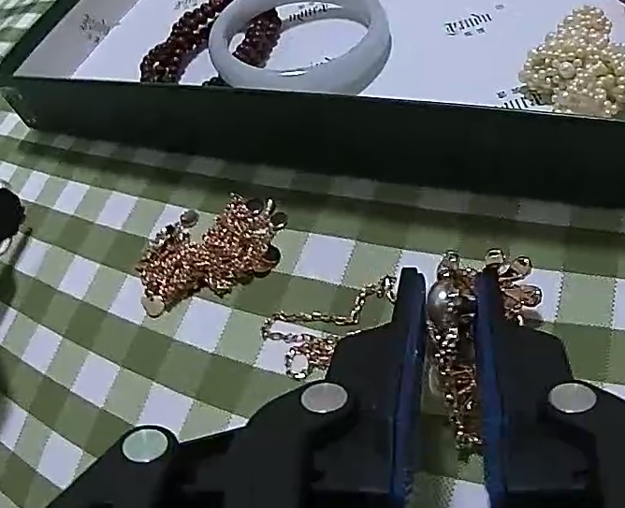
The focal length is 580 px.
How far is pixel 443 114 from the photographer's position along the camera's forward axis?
13.3 centimetres

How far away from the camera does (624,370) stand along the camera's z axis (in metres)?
0.119

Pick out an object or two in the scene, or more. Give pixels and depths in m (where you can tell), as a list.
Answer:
- pearl [462,346]
- green tray [449,154]: 0.148 m
- white jade bangle [299,33]

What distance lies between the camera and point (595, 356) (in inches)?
4.87

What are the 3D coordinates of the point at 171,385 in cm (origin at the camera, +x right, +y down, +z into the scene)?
(-4.0, 3.8, 15.7)

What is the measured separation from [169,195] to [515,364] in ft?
0.470

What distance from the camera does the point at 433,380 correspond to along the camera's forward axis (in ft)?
0.426

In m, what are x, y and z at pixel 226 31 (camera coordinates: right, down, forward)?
(-0.036, -0.083, 0.210)

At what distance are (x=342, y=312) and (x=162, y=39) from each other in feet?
0.579

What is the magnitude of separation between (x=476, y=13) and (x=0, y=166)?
0.227 m

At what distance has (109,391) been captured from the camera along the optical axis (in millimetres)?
163

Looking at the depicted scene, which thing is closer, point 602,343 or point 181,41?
point 602,343

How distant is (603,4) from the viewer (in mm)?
184

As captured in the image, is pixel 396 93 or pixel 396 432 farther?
pixel 396 93

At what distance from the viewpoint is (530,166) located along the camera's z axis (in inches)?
5.46

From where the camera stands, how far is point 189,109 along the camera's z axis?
17.7 cm

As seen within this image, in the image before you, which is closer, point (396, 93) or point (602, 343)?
point (602, 343)
